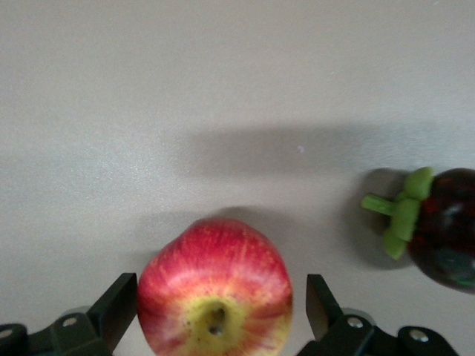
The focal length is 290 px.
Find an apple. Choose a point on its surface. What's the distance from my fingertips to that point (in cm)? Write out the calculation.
Where the fingertips would meet: pixel (221, 289), depth ≈ 16.4 cm
Apple: pixel (215, 291), depth ≈ 11.7 cm
Forward = object depth − fingertip depth = 11.7 − 16.4 = -4.7 cm
Right of the fingertips ≈ 0.0 cm
Down from the fingertips ≈ -1.7 cm
Straight-line distance = √(forward² + right² + down²) = √((-4.7)² + 0.0² + (-1.7)²) = 5.0 cm
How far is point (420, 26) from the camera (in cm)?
17.4
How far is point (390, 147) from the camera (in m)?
0.178
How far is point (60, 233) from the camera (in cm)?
18.2
